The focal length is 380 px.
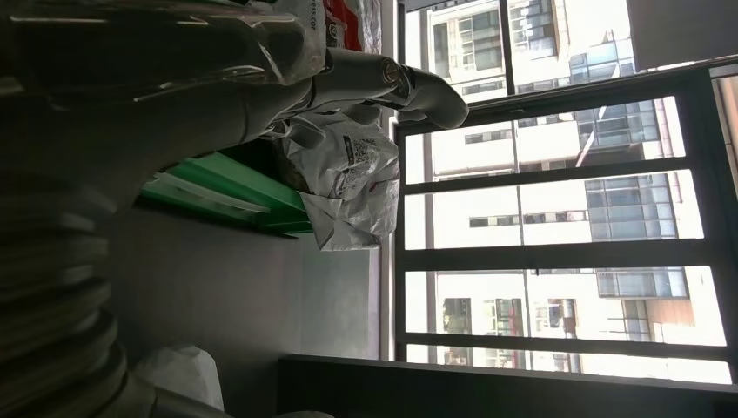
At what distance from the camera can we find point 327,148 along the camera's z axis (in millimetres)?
345

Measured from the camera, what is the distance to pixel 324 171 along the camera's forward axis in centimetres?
34.7

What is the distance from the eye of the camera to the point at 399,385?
1.227 ft

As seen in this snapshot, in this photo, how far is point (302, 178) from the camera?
343 millimetres

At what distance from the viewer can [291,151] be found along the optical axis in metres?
0.343

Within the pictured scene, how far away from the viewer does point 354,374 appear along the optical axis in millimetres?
399

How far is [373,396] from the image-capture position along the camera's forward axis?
38.2 cm

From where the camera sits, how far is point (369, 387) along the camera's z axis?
1.268ft

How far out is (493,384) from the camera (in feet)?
1.113
